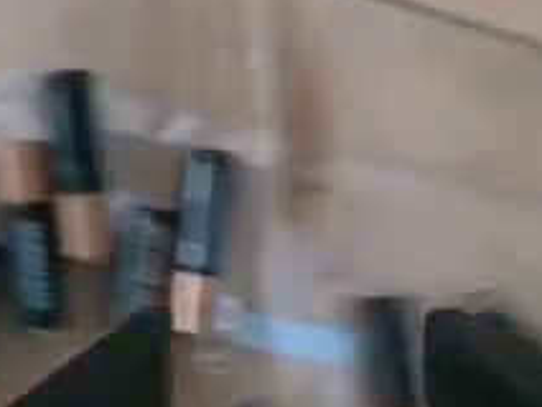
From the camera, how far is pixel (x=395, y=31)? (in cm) 25.4 cm
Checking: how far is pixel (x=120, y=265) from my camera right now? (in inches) 8.8 in
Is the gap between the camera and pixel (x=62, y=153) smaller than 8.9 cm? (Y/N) N
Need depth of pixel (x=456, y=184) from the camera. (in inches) 10.0 in
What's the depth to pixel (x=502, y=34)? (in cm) 26.3 cm
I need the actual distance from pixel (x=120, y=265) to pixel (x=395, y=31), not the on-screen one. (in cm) 10.9 cm
